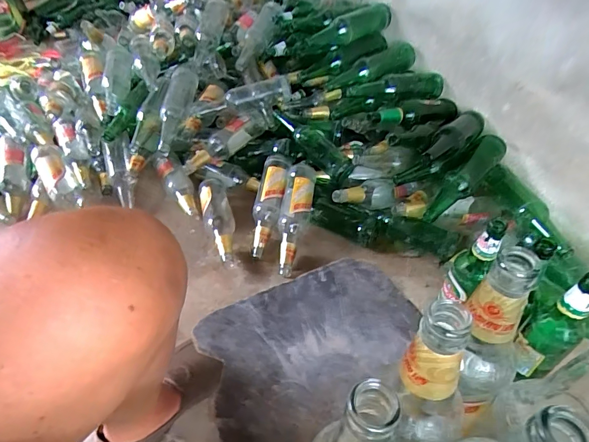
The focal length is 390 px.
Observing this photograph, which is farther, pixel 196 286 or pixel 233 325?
pixel 196 286

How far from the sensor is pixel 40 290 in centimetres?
21.3

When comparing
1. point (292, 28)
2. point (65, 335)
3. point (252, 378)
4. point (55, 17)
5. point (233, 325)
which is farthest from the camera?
point (55, 17)

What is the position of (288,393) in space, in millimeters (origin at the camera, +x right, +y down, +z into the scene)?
(-7, 200, 454)

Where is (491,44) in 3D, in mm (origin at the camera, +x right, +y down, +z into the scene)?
(448, -400, 891)

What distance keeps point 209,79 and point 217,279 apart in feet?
1.99

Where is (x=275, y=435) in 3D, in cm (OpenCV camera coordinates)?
(-2.0, 23.1, 42.1)

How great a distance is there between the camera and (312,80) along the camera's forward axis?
1.05 metres

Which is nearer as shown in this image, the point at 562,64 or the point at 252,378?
the point at 252,378

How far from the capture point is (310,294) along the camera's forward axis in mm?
559

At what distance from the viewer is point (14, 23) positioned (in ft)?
6.64

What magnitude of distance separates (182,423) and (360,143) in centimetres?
79.1

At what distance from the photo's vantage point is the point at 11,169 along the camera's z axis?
103.7 centimetres

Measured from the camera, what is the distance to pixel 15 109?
1155 millimetres

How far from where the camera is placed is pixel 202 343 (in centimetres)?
50.9

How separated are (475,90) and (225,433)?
0.95 metres

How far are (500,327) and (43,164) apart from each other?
1.08 metres

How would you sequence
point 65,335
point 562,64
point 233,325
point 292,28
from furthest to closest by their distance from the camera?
point 292,28 → point 562,64 → point 233,325 → point 65,335

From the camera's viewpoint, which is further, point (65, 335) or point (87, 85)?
point (87, 85)

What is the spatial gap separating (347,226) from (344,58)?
1.599 ft

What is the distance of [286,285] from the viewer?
569mm

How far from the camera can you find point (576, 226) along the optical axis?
843 millimetres

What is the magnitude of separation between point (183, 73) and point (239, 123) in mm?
224
